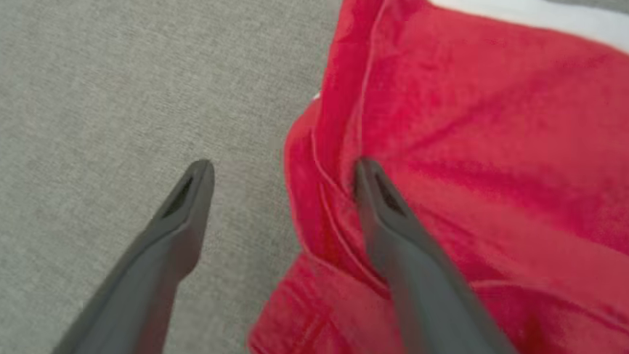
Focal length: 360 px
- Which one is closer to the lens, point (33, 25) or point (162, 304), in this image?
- Point (162, 304)
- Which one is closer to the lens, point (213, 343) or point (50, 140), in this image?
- Point (213, 343)
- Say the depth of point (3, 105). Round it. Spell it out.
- Seventeen centimetres
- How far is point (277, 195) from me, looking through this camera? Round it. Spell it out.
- Fifteen centimetres
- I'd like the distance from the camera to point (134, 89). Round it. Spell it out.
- Sixteen centimetres
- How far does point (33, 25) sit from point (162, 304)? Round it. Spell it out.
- Twenty centimetres
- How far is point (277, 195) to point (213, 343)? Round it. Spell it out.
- Six centimetres
